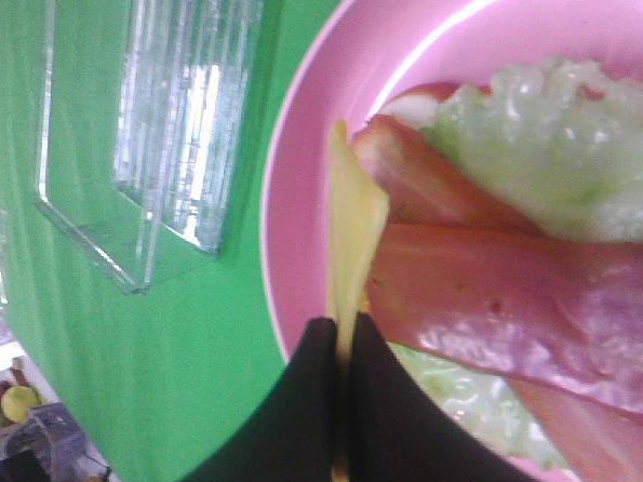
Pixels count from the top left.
What's the camera's distance to the spot at pixel (554, 235) in millimetres? Approximately 143 mm.
how far away is the spot at pixel (637, 197) from the camera in this shot
(in millimetres) Approximately 129 mm.
From where this photo was taken, how far away is the spot at pixel (590, 107) in millimetres? Approximately 136 mm.
So which is further, the spot at pixel (506, 171) or the spot at pixel (55, 377)? The spot at pixel (55, 377).
Quick one: depth of the spot at pixel (508, 404) in millimetres? Approximately 159 mm.
Tell me the distance from the viewpoint to the spot at pixel (618, 62). (in millimetres) Approximately 150 mm.
